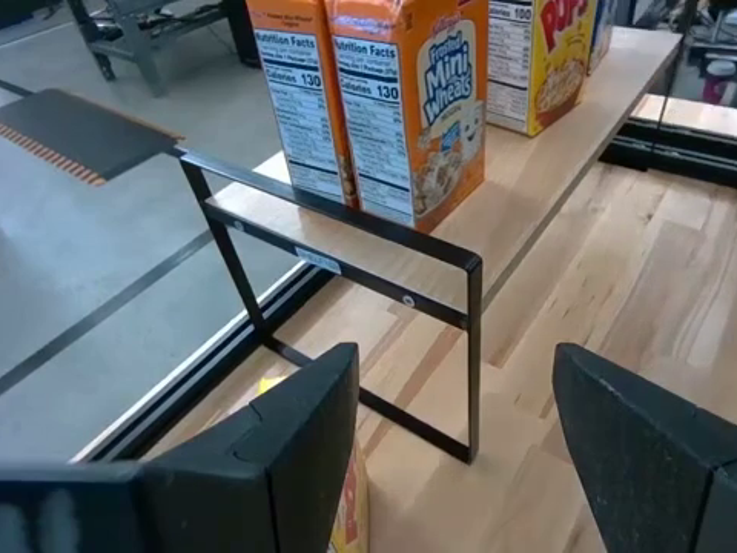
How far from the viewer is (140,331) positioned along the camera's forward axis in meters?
1.697

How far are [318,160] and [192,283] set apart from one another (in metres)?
1.672

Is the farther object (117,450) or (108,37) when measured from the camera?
(108,37)

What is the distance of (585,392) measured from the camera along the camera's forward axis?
3.37 inches

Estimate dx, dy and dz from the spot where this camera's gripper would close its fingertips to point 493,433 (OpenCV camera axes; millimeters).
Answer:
(67, 90, 232)

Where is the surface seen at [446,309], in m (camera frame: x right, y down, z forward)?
(0.038, 0.016, 0.237)

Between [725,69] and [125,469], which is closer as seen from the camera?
[125,469]

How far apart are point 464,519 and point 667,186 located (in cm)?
41.8

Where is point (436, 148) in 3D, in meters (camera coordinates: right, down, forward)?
(0.035, -0.065, 0.251)

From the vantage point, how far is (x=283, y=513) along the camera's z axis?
0.064m

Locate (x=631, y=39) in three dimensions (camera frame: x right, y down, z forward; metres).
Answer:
(0.245, -0.221, 0.439)

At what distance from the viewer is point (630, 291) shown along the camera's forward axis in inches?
16.24

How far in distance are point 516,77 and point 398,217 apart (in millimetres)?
132

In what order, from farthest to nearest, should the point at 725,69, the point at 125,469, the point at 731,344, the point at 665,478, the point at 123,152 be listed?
1. the point at 123,152
2. the point at 725,69
3. the point at 731,344
4. the point at 665,478
5. the point at 125,469

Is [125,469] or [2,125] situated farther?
[2,125]

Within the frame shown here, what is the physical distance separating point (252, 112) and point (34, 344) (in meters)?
1.666

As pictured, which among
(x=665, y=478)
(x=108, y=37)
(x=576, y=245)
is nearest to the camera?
(x=665, y=478)

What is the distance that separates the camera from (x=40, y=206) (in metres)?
2.399

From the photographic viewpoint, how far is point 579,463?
0.291ft

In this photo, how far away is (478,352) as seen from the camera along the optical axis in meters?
0.248

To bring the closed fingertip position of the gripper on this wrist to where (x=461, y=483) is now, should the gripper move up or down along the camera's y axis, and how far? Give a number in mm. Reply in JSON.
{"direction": "down", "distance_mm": 115}

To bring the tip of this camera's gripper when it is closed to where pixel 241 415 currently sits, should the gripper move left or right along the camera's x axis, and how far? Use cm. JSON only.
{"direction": "left", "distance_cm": 3.9}

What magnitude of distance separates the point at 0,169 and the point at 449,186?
3.154 meters

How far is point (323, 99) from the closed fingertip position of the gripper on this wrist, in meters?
0.177

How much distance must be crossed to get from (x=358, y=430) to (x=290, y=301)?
0.458 feet

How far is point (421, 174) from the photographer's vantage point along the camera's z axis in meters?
0.251

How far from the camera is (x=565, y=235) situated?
1.564 feet
